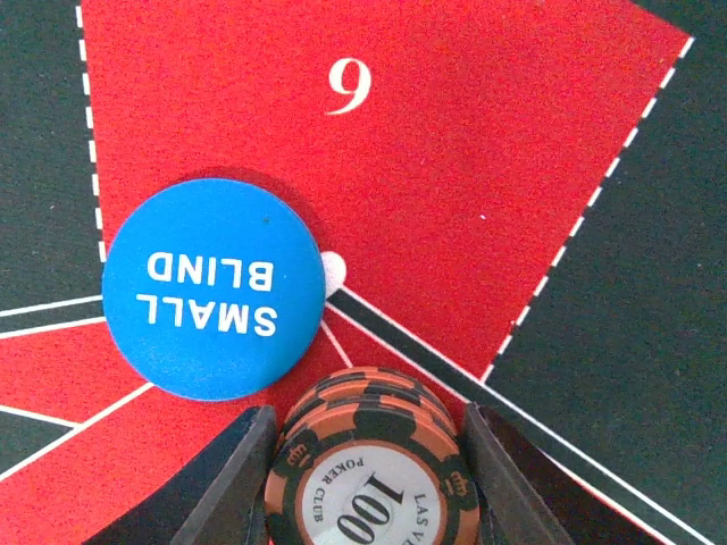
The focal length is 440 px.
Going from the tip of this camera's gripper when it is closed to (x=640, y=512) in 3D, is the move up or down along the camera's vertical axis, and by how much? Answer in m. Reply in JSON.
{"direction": "down", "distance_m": 0.019}

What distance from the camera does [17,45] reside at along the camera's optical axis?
10.0 centimetres

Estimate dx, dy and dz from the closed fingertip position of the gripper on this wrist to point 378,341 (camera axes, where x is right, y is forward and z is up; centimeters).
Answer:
(0.2, 0.3, 1.9)

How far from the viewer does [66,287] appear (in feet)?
0.329

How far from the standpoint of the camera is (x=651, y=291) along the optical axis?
0.097 m

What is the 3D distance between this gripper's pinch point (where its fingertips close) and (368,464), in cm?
1.5

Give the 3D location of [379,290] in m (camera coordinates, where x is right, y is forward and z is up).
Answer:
(0.004, 0.098, -0.004)

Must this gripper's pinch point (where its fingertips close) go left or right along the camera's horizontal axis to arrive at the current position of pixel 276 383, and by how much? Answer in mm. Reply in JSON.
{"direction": "left", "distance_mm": 21}

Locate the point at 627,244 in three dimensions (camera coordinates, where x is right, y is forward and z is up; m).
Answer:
(0.059, 0.097, 0.006)

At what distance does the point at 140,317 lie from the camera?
96mm

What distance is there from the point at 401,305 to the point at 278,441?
38 mm

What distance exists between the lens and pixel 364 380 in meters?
0.089

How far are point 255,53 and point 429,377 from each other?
0.082m

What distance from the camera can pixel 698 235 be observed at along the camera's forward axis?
0.097 meters

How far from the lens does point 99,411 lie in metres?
0.101

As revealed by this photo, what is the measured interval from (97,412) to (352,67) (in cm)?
9.7

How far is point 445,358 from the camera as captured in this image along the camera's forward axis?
9.8cm

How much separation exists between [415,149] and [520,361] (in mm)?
53

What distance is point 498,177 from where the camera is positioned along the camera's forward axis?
0.097m

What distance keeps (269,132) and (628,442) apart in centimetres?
10.6

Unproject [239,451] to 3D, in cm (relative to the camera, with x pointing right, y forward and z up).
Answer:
(-2.0, 7.2, -2.9)

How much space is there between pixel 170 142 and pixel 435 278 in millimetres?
67
